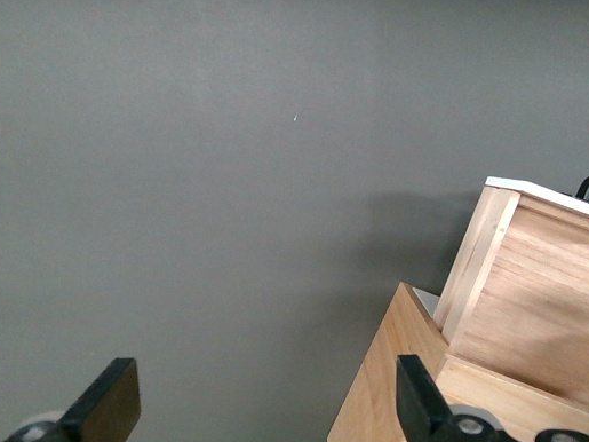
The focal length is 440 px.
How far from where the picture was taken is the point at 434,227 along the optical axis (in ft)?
1.886

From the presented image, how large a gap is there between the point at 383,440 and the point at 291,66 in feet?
1.414

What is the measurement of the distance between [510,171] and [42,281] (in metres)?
0.643

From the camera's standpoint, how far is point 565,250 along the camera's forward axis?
449 mm

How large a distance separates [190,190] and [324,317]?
0.812 feet

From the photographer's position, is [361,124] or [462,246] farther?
[361,124]

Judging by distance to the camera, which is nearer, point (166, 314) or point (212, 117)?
point (212, 117)

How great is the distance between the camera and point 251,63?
21.46 inches

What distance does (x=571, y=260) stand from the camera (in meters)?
0.452

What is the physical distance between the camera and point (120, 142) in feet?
1.876

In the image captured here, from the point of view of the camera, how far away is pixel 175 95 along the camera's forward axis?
1.826 feet

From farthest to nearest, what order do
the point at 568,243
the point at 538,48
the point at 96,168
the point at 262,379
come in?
the point at 262,379 > the point at 96,168 > the point at 538,48 > the point at 568,243

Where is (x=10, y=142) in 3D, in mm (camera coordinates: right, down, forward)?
(-372, -103, 578)

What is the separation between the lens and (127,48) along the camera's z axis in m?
0.548

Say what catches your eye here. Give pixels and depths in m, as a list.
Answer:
- drawer (551,293): 0.466 m

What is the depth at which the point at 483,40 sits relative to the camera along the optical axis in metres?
0.527

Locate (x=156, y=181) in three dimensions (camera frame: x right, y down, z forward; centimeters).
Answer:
(-18.1, -5.2, 58.0)

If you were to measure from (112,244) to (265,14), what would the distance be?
358 millimetres
